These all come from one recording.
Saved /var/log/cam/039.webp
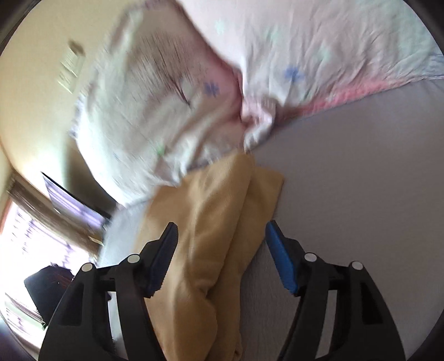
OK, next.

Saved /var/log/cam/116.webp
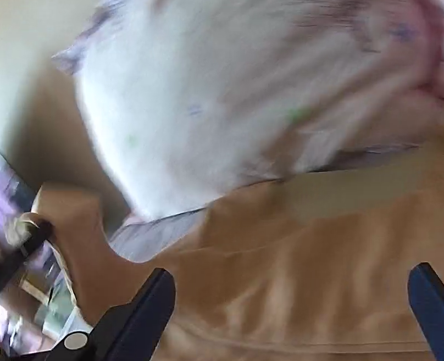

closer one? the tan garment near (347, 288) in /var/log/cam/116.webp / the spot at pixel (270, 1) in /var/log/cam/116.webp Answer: the tan garment near (347, 288) in /var/log/cam/116.webp
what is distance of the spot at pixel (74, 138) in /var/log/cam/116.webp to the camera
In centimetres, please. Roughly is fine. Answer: roughly 86 cm
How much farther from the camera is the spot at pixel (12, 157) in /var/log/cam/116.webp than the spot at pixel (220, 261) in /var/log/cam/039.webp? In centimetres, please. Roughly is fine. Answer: 86 cm
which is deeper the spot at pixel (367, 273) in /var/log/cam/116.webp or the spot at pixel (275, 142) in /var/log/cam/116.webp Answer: the spot at pixel (275, 142) in /var/log/cam/116.webp
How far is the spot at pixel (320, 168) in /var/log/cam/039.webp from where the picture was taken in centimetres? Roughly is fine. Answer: roughly 16 cm
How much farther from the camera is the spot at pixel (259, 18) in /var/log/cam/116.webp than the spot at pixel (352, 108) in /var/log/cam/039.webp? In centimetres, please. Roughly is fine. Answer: 14 cm
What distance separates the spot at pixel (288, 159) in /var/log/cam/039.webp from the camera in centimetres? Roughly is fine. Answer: roughly 20 cm
